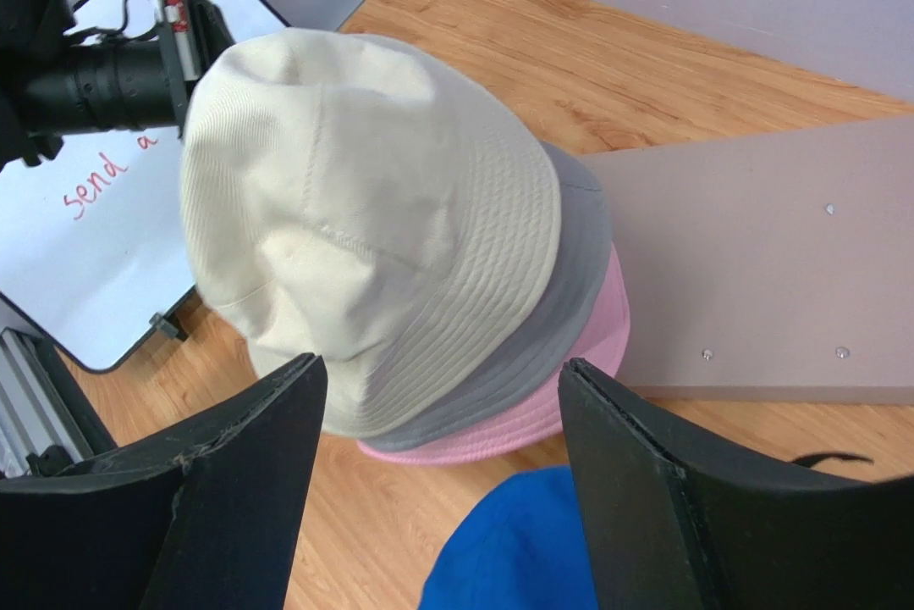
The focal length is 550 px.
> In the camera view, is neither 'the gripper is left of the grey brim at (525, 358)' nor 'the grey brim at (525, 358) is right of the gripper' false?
yes
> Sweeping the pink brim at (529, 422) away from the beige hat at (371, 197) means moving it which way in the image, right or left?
right
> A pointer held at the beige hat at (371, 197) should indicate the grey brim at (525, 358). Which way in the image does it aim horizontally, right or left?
right
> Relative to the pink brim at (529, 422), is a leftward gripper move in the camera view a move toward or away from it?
away from
